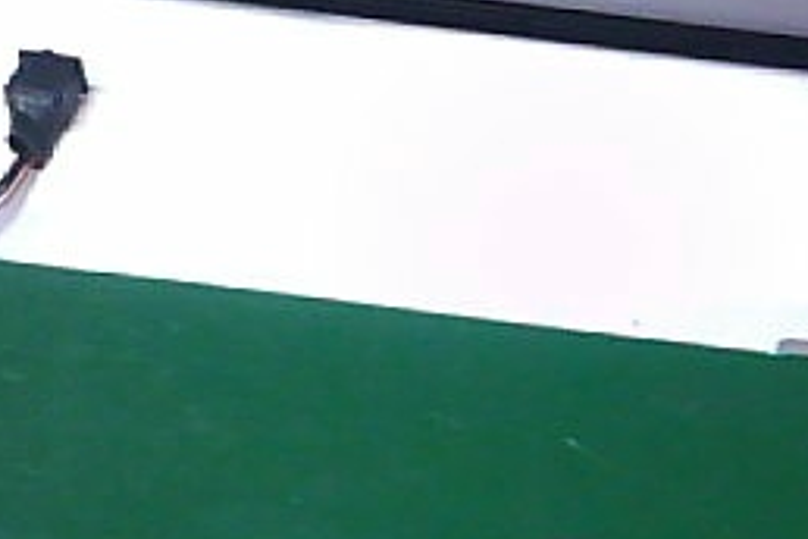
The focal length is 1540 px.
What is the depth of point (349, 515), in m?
0.337
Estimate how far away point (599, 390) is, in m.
0.360
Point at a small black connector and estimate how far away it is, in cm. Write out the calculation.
Pixel: (45, 89)
Opposite edges: (18, 153), (61, 55)
Size in pixels = √((61 − 18)² + (153 − 55)²) = 107 px
Real size ≈ 3.6 cm
Distance = focal length × real size ÷ size in pixels = 1540 × 3.6 ÷ 107 = 51.8 cm
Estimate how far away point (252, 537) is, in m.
0.333
